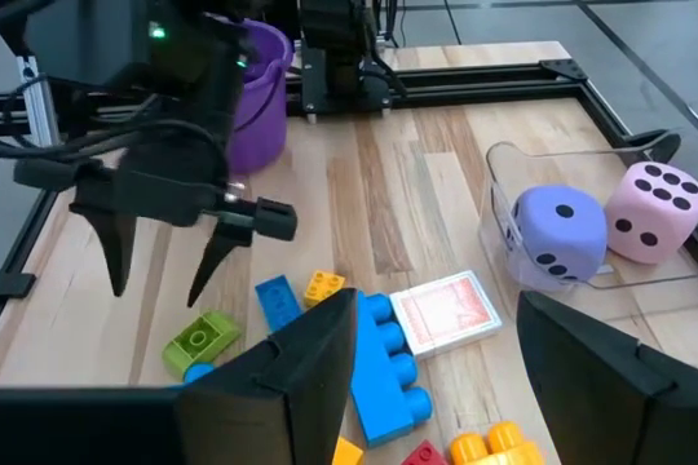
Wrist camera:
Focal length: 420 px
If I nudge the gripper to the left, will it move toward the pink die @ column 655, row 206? No.
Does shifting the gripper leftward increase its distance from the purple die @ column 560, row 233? Yes.
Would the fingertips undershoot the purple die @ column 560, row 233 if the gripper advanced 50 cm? No.
